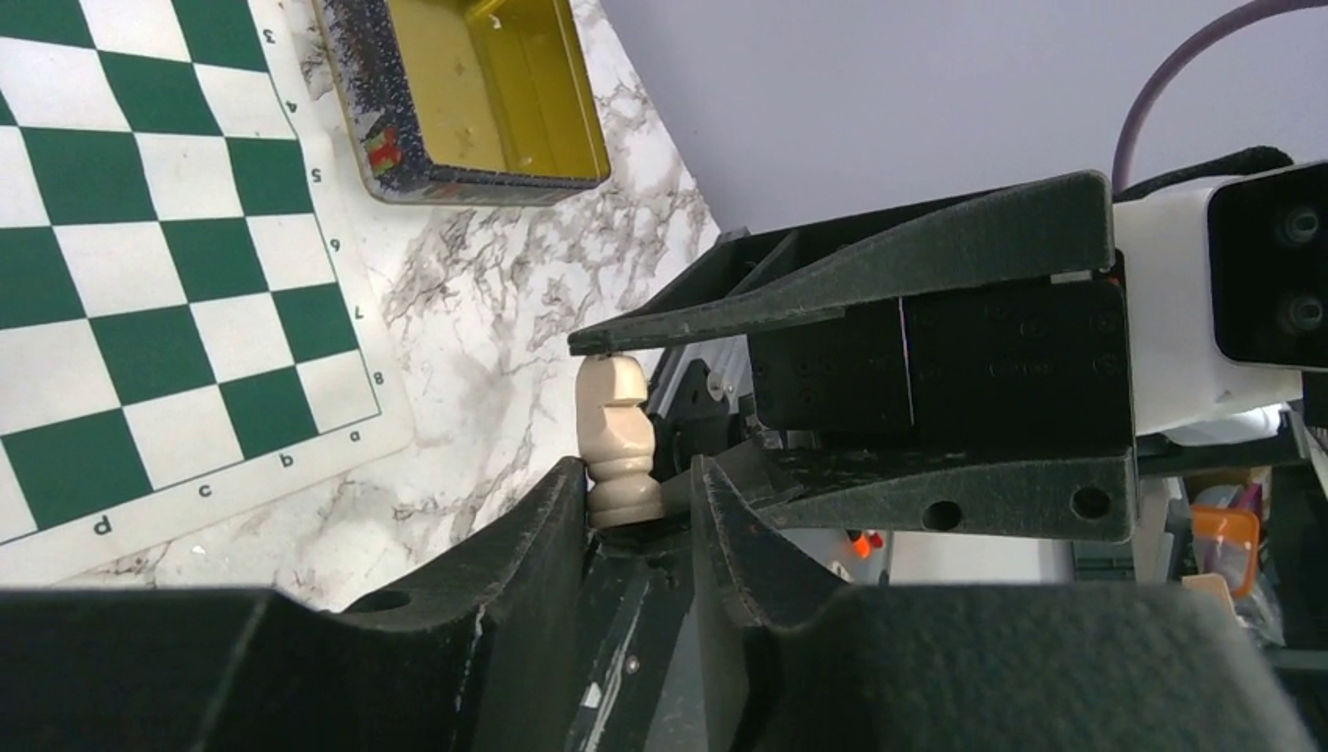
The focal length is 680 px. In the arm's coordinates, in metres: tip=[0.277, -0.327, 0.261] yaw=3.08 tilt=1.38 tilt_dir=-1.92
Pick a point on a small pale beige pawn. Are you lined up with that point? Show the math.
Small pale beige pawn: at (616, 431)
Where the gripper would land if lowered straight down: (167, 548)
Gap right in the image ~ -0.009 m, ignoring height (the point only appears right of the landing spot because of the viewpoint)
Gap up in the image ~ 0.006 m
Image right, in the arm's axes = (cos(yaw), sin(yaw)) = (cos(3.08), sin(3.08)) = (-0.998, 0.062)
Image up, in the arm's axes = (-sin(yaw), cos(yaw)) = (-0.062, -0.998)
Move = gap right * image right + gap up * image up = -0.009 * (-0.998, 0.062) + 0.006 * (-0.062, -0.998) = (0.009, -0.007) m
Target = tip + move = (0.277, -0.327) + (0.009, -0.007) = (0.286, -0.334) m
Distance to move = sqrt(0.009**2 + (-0.007)**2) = 0.011 m
Lined up (within 0.02 m)? 0.011 < 0.02, so yes
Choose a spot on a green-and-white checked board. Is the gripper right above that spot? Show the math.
Green-and-white checked board: at (201, 376)
Where the gripper would land if lowered straight down: (167, 548)
Gap right in the image ~ -0.005 m, ignoring height (the point only appears right of the landing spot because of the viewpoint)
Gap up in the image ~ 0.074 m
Image right, in the arm's axes = (cos(yaw), sin(yaw)) = (cos(3.08), sin(3.08)) = (-0.998, 0.062)
Image up, in the arm's axes = (-sin(yaw), cos(yaw)) = (-0.062, -0.998)
Move = gap right * image right + gap up * image up = -0.005 * (-0.998, 0.062) + 0.074 * (-0.062, -0.998) = (0.000, -0.074) m
Target = tip + move = (0.277, -0.327) + (0.000, -0.074) = (0.277, -0.401) m
Distance to move = sqrt(0.000**2 + (-0.074)**2) = 0.074 m
Lined up (within 0.02 m)? 0.074 >= 0.02, so no
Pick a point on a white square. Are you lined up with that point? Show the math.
White square: at (52, 77)
Where the gripper would land if lowered straight down: (167, 548)
Gap right in the image ~ -0.083 m
Gap up in the image ~ 0.176 m
Image right, in the arm's axes = (cos(yaw), sin(yaw)) = (cos(3.08), sin(3.08)) = (-0.998, 0.062)
Image up, in the arm's axes = (-sin(yaw), cos(yaw)) = (-0.062, -0.998)
Move = gap right * image right + gap up * image up = -0.083 * (-0.998, 0.062) + 0.176 * (-0.062, -0.998) = (0.072, -0.181) m
Target = tip + move = (0.277, -0.327) + (0.072, -0.181) = (0.349, -0.508) m
Distance to move = sqrt(0.072**2 + (-0.181)**2) = 0.195 m
Lined up (within 0.02 m)? 0.195 >= 0.02, so no
